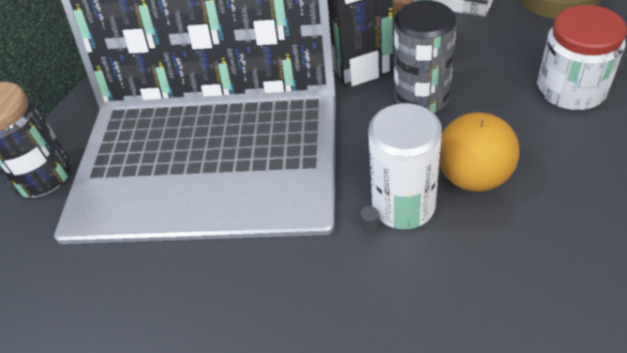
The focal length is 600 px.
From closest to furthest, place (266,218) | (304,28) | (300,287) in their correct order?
(300,287), (266,218), (304,28)

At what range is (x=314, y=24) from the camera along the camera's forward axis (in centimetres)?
68.8

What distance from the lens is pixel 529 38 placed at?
787mm

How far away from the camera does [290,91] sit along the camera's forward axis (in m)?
0.742

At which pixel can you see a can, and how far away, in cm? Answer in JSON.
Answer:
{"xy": [404, 164], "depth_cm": 53.7}

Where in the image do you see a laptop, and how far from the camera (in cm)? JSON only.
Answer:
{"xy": [203, 94], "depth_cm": 75.1}

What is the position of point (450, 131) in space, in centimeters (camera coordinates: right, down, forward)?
(13.9, -4.5, 61.0)

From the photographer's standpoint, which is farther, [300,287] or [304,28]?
[304,28]

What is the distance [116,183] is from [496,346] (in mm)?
440

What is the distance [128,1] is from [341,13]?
24.2cm

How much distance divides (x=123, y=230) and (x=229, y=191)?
0.119 meters

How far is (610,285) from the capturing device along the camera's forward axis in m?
0.557

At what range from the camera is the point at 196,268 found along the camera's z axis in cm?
61.7

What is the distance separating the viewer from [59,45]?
1.156 meters

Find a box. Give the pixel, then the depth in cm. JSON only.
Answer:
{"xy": [359, 7], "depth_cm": 68.1}

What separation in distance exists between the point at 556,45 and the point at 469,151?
17.9cm

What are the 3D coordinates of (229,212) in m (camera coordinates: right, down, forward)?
(-0.090, 0.039, 0.643)

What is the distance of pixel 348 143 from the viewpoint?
70.4 cm

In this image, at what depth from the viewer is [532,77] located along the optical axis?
74.1 centimetres

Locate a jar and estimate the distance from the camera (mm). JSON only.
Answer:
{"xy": [581, 56], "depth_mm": 641}
